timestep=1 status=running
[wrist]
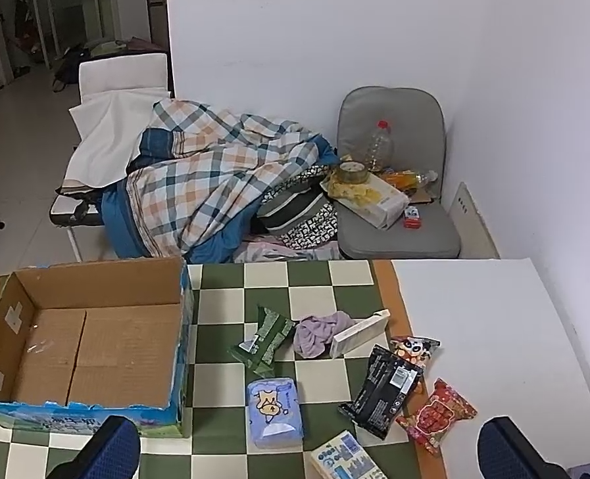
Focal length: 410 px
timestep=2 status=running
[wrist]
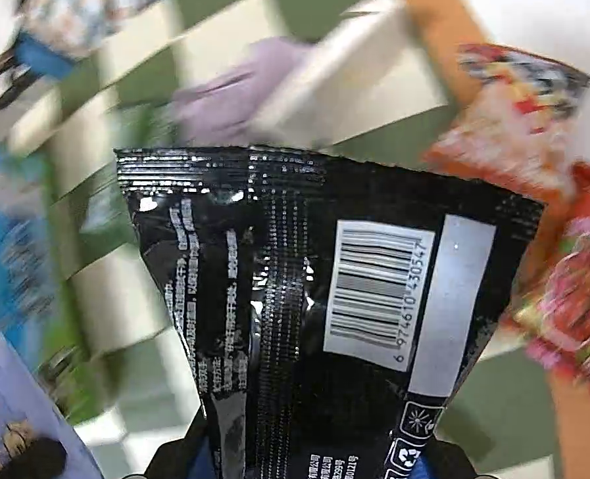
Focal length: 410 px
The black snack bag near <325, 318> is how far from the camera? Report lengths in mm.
From the viewpoint of this photo, the black snack bag near <325, 318> is 77 millimeters away.
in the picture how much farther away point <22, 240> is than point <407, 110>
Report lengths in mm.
Measured from the camera, point <22, 240> sits behind point <407, 110> by 47 millimeters.
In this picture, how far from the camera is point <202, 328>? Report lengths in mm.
From the lens, point <202, 328> is about 83 millimeters away.
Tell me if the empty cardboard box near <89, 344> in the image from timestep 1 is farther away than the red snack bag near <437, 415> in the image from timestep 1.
yep
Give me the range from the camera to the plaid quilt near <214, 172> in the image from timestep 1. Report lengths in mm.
The camera is separated from the plaid quilt near <214, 172> in the image from timestep 1 by 1243 millimeters.
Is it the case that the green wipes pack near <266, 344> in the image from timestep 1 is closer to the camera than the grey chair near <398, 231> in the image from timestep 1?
yep
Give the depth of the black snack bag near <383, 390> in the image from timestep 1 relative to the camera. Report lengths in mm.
The distance from the camera to the black snack bag near <383, 390> in the image from timestep 1 is 559 millimeters.
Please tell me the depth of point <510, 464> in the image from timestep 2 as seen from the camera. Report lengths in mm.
The distance between the lens and point <510, 464> in the image from timestep 2 is 178 millimeters.
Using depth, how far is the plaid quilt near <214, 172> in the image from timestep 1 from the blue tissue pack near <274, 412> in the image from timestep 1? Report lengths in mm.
Measured in 3D, the distance from the plaid quilt near <214, 172> in the image from timestep 1 to the blue tissue pack near <274, 412> in the image from timestep 1 is 874 millimeters.
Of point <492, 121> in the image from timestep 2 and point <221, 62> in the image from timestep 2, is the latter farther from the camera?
yep
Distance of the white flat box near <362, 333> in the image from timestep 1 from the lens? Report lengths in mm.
The white flat box near <362, 333> in the image from timestep 1 is at a depth of 621 millimeters.
